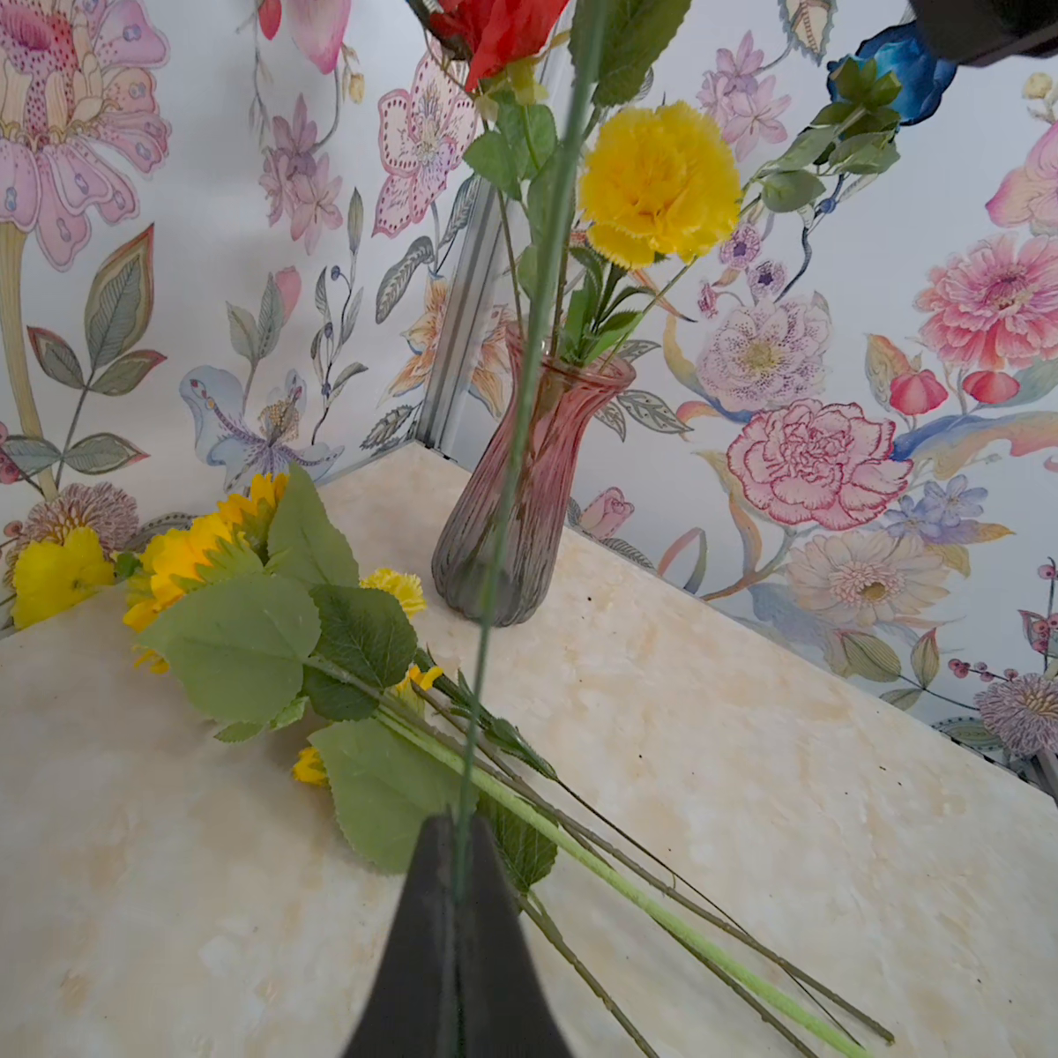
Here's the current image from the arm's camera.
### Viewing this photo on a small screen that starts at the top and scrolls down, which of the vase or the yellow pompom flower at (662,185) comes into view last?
the vase

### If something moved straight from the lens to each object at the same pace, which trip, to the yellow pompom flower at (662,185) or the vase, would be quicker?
the yellow pompom flower

